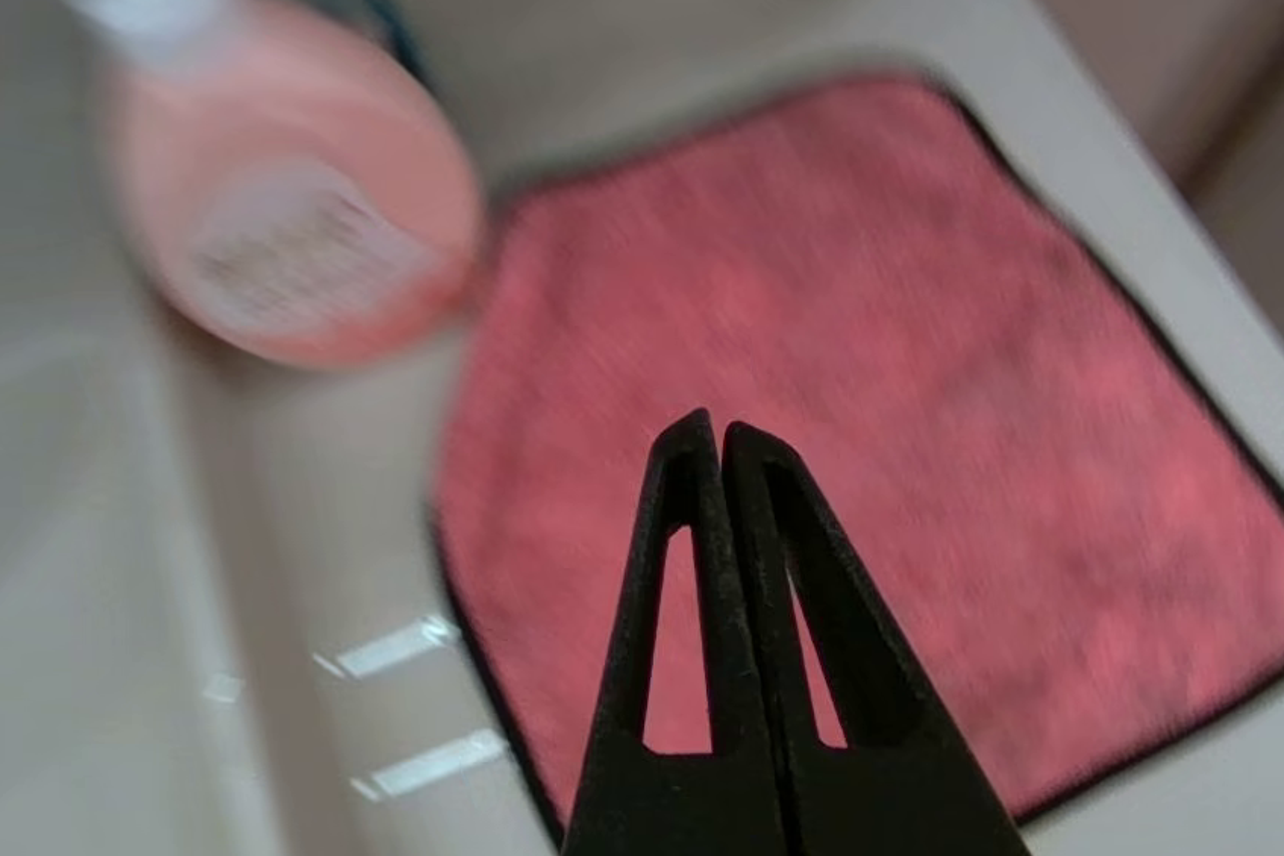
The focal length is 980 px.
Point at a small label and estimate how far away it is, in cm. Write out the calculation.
Location: (299, 258)
Edges: (235, 331), (360, 190)
Apparent span = √((360 - 235)² + (331 - 190)²) = 188 px
True span ≈ 6.1 cm
Depth = focal length · true span / apparent span = 980 · 6.1 / 188 = 31.8 cm
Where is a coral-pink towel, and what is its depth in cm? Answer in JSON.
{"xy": [805, 276], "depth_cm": 37.1}
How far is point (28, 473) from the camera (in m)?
0.339
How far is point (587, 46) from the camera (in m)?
0.405
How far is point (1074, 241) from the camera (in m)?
0.367
